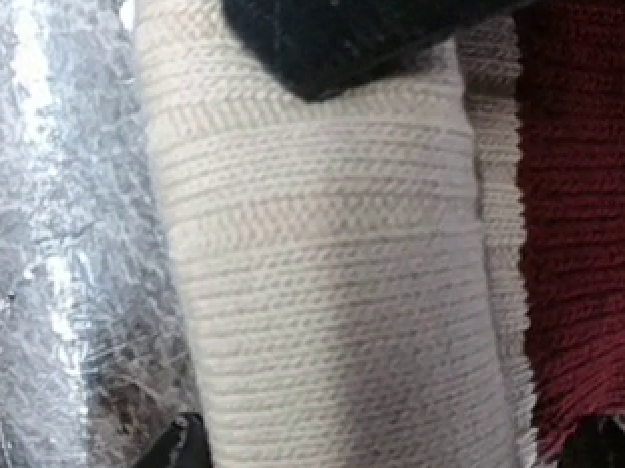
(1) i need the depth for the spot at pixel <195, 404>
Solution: 10 cm.
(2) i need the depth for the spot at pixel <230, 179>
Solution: 7 cm.
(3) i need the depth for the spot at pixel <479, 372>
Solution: 7 cm.
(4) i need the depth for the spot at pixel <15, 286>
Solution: 10 cm.
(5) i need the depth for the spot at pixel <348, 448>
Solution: 7 cm.
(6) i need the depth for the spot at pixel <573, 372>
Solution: 9 cm.
